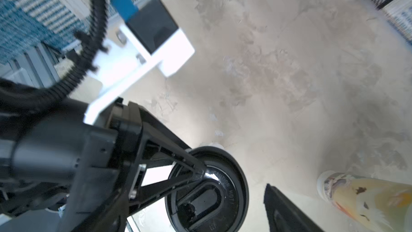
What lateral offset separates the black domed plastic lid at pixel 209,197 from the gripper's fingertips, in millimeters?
right by 10 mm
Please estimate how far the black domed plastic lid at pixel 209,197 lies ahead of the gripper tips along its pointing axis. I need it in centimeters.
3.7 cm
